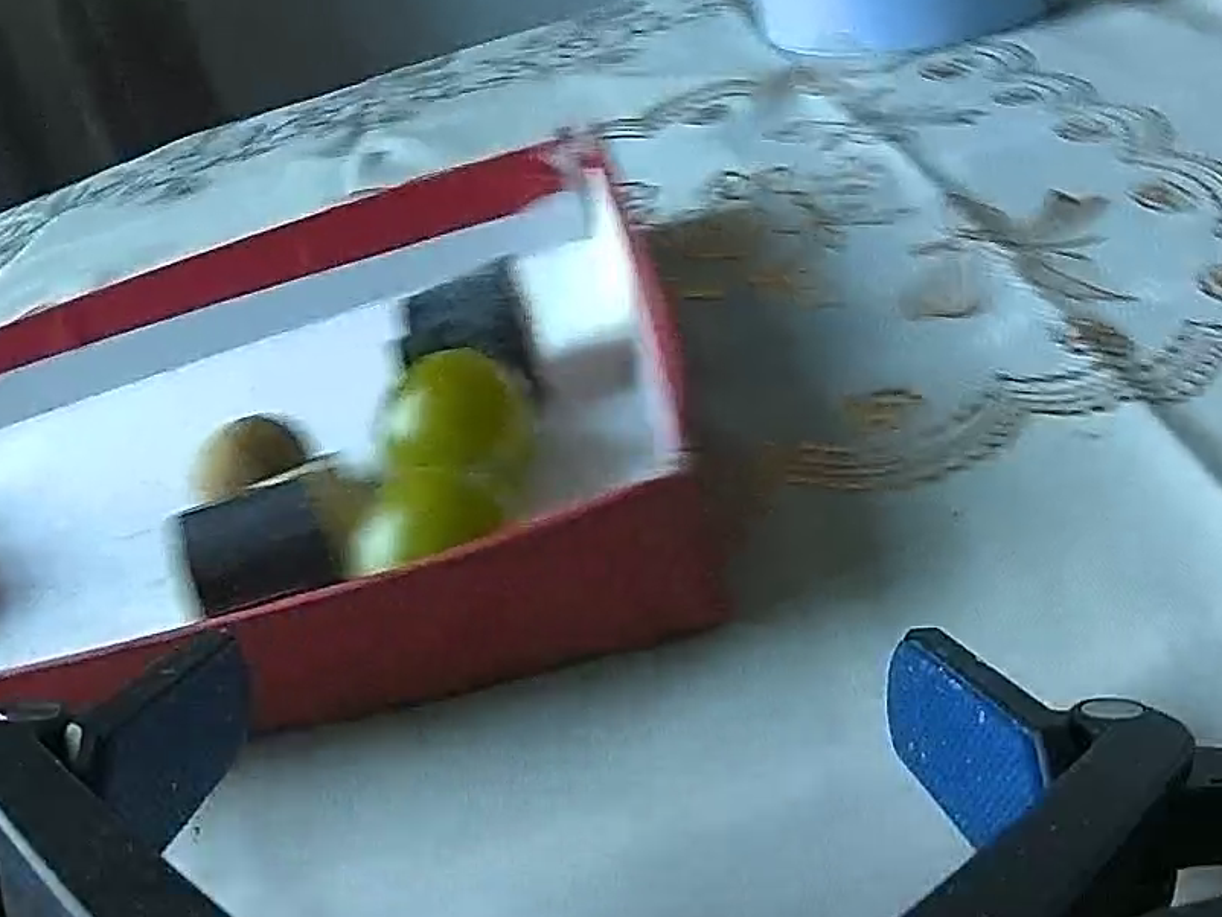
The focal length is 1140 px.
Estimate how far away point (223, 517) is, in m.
0.21
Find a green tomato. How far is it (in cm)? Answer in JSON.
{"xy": [457, 413], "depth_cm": 23.7}
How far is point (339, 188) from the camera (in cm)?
48.9
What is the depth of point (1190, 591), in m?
0.17
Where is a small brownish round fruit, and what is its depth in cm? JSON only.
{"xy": [262, 440], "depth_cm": 25.7}
